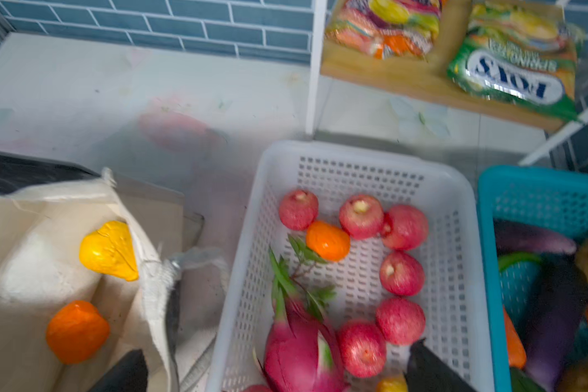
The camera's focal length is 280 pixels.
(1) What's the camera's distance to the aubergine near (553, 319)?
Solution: ~33.3 cm
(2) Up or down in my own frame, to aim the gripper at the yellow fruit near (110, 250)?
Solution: down
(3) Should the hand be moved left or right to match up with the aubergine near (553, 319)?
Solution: right
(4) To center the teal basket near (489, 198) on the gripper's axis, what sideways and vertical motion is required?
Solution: right by 26.7 cm and down by 6.4 cm
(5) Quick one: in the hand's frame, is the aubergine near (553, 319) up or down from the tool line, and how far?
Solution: down by 18.1 cm
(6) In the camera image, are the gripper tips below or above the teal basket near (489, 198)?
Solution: below
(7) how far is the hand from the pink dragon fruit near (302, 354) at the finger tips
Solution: ~22.4 cm
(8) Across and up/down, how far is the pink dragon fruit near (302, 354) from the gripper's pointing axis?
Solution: right by 3.5 cm and down by 17.8 cm
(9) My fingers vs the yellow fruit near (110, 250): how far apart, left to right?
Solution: left by 20.0 cm
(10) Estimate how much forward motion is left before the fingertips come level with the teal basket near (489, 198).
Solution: ~24.0 cm
